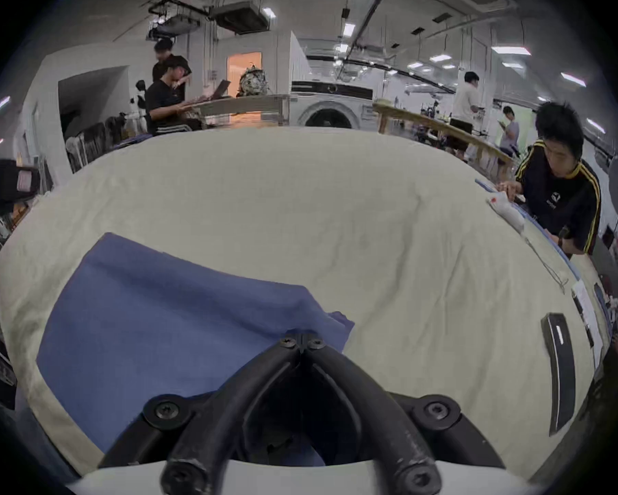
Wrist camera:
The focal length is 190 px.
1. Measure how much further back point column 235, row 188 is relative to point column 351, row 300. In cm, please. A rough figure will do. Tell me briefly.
It's 12 centimeters farther away.
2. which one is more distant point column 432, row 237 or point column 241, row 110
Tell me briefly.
Point column 241, row 110, it's more distant.
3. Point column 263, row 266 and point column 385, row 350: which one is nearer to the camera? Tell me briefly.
I'd say point column 385, row 350.
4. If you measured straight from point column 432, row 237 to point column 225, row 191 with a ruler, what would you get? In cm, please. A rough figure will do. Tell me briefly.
It comes to 29 centimeters.
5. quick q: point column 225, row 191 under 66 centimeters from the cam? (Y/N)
Y
